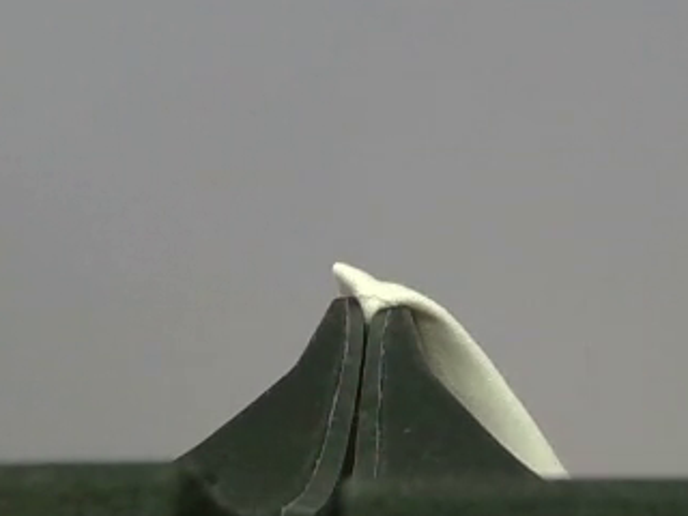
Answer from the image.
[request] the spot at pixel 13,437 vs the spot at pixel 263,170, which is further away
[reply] the spot at pixel 13,437
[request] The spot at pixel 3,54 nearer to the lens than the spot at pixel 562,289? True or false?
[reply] true
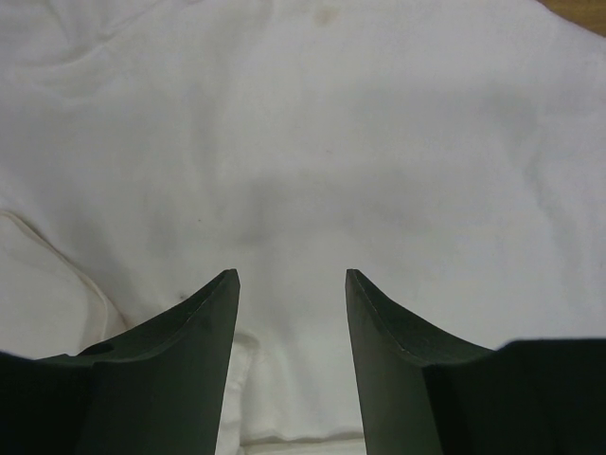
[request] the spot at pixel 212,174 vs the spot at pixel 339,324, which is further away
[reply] the spot at pixel 339,324
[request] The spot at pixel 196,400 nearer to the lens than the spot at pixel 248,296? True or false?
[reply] true
